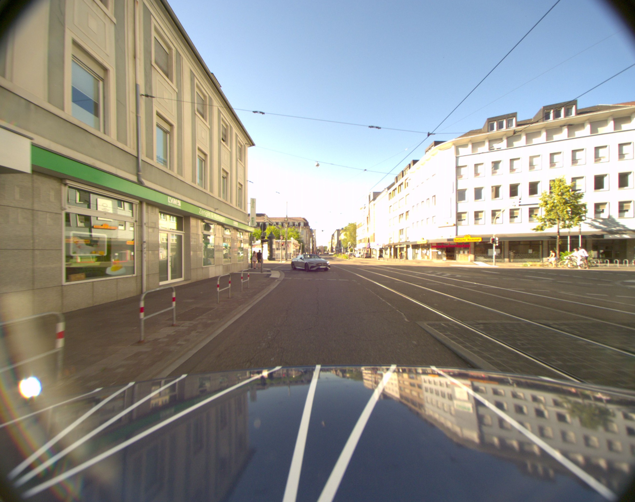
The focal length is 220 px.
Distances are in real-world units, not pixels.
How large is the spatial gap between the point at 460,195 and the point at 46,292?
39.2 m

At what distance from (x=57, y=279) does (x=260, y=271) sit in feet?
42.2

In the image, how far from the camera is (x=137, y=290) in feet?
25.1

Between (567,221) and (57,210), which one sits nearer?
(57,210)

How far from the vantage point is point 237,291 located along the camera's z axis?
9.53m

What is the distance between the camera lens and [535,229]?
24487mm

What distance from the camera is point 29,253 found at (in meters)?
4.80

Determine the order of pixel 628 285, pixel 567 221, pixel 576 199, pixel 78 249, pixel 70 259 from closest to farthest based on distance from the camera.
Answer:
pixel 70 259 → pixel 78 249 → pixel 628 285 → pixel 576 199 → pixel 567 221

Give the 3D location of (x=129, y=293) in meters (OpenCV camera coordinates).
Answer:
(-6.21, 1.30, 7.33)

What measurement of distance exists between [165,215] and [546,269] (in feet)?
87.9

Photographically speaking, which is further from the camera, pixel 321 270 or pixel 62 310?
pixel 321 270

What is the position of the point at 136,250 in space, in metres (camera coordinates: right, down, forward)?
(-6.24, -0.11, 7.61)

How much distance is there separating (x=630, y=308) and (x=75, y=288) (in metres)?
14.9

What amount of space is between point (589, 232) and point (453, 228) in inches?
510

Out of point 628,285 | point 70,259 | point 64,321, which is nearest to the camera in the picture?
point 64,321

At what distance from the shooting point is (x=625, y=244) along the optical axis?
24.2 metres

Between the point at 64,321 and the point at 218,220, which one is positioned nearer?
the point at 64,321

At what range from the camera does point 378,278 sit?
12879 millimetres

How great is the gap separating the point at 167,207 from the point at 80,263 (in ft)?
11.2

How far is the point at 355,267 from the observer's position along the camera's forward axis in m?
22.0

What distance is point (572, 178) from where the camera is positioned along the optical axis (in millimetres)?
25246

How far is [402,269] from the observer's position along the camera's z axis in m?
19.2

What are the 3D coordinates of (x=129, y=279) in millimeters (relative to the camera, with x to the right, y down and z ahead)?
(-6242, 865, 7344)
